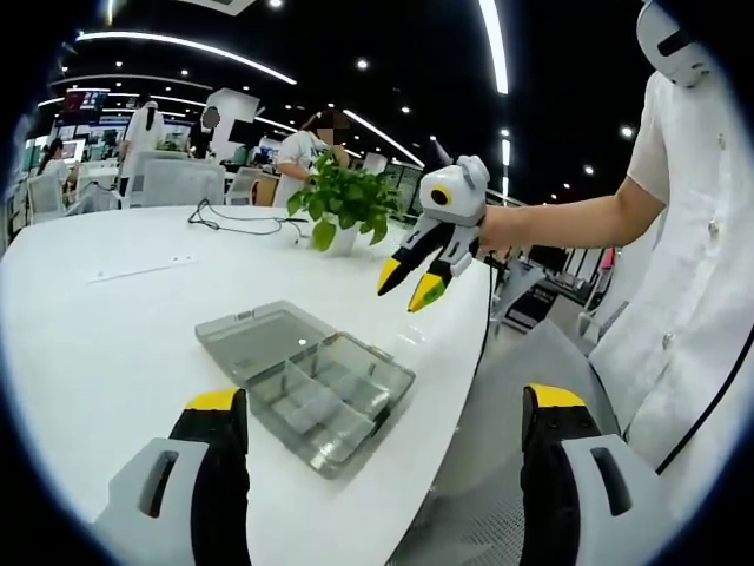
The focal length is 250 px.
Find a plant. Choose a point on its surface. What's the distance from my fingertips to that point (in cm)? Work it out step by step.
Where the fingertips would meet: pixel (389, 398), depth ≈ 11.6 cm
Plant: pixel (355, 195), depth ≈ 66.5 cm
Ahead = object depth - fingertip depth = 66.5 - 11.6 = 54.9 cm
Right of the fingertips ≈ -8.0 cm
Down from the fingertips ≈ -30.1 cm
Straight-line distance = √(ahead² + right² + down²) = √(54.9² + (-8.0)² + (-30.1)²) = 63.1 cm
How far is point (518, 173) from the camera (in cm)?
465.2
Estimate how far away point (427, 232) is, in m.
0.318
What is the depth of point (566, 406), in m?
0.068
